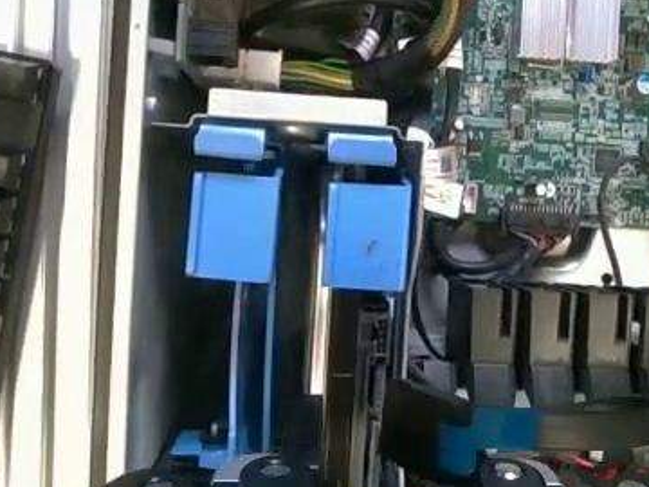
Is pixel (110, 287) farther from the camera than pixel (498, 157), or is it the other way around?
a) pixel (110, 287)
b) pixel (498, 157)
b
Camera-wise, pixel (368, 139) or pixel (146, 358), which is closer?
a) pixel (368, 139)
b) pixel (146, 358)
a
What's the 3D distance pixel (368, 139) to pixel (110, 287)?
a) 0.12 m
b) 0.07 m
b
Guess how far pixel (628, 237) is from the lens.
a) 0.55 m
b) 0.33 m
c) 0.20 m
b
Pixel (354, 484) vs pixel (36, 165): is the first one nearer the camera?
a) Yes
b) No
a
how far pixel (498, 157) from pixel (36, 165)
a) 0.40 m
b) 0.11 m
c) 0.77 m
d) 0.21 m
d
